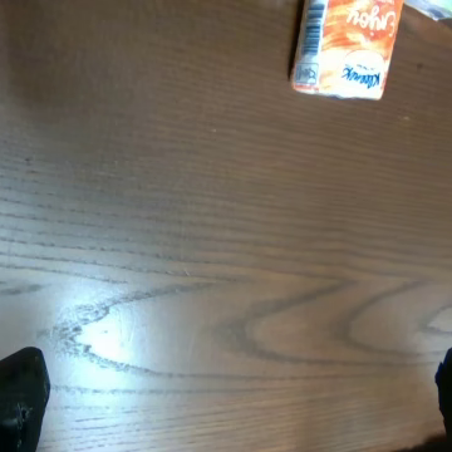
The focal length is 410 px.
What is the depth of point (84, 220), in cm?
23.0
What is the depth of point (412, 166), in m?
0.317
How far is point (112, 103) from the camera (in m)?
0.216
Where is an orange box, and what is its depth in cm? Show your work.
Location: (349, 26)
Edge pixels: (299, 36), (390, 53)
Span in the image = √((390 − 299)² + (53 − 36)²) = 93 px
Physical span ≈ 5.3 cm
Distance = focal length × physical span / span in the image = 410 × 5.3 / 93 = 23.4 cm
